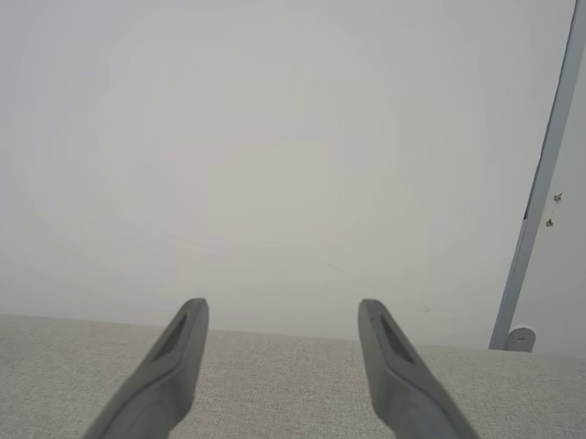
* **camera range to point (298, 431) (inches):** 10.5
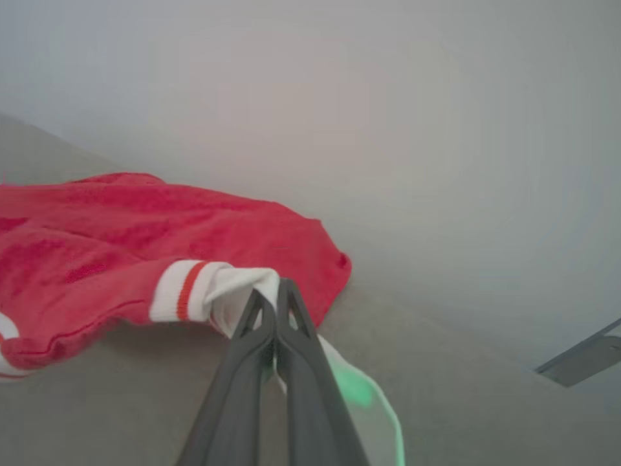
* **camera range to point (568, 173) (inches):** 12.0
